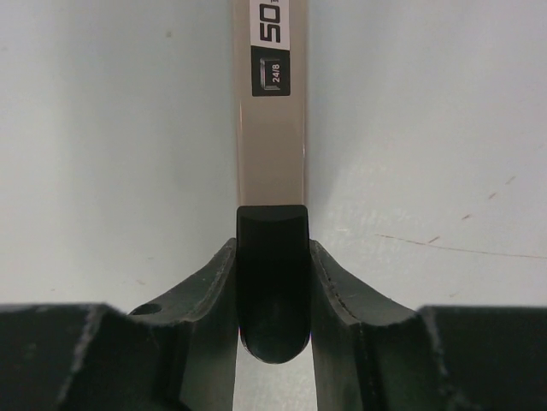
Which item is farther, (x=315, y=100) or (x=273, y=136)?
(x=315, y=100)

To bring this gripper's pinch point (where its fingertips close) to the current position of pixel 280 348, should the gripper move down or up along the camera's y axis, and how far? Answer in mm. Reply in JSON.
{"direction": "down", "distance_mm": 38}

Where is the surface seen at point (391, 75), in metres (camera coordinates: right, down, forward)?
(0.051, -0.059, 0.148)

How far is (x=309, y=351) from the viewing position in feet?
0.659

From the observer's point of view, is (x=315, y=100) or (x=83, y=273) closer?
(x=315, y=100)

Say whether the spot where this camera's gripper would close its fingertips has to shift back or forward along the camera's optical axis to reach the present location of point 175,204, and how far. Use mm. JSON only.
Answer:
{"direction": "forward", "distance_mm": 23}

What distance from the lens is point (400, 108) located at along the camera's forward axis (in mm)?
153

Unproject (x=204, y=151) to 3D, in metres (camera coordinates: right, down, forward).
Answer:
(-0.035, -0.027, 0.162)

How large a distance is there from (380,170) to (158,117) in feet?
0.360

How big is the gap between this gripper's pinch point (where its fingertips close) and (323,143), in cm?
5.4

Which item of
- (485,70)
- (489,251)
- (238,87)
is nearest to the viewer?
(238,87)

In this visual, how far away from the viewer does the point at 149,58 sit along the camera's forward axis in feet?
0.488

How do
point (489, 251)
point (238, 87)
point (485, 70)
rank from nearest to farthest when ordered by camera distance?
point (238, 87) → point (485, 70) → point (489, 251)

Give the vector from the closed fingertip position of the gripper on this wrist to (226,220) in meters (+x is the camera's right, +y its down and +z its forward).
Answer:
(-0.025, -0.010, 0.025)

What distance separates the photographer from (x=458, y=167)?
0.528 feet

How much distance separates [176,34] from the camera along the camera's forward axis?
145 mm

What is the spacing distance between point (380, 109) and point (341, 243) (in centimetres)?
7.0

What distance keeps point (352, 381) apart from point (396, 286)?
0.429ft

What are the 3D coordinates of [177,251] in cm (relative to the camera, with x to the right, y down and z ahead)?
(-5.4, 2.4, 18.1)

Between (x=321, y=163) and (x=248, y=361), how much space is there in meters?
0.130

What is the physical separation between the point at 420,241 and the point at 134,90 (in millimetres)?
160

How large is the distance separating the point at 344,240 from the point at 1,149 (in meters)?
0.180

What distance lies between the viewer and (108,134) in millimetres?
161

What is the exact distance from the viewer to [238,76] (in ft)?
0.385

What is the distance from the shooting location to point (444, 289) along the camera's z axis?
0.185 meters

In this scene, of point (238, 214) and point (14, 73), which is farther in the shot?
point (14, 73)

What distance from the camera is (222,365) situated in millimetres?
99
